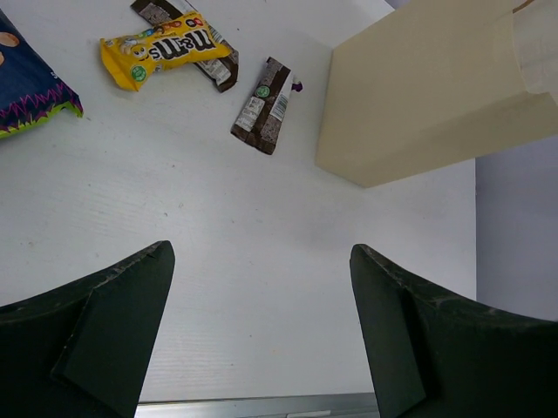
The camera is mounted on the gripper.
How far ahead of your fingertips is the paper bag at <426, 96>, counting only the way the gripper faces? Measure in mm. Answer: 241 millimeters.
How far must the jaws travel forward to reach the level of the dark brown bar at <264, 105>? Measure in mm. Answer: 302 millimeters.
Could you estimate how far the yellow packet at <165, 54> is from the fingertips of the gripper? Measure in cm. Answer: 29.2 centimeters.
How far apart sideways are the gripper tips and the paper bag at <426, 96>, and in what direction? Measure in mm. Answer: 166 millimeters right.
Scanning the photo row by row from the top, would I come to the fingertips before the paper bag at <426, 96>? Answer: No.
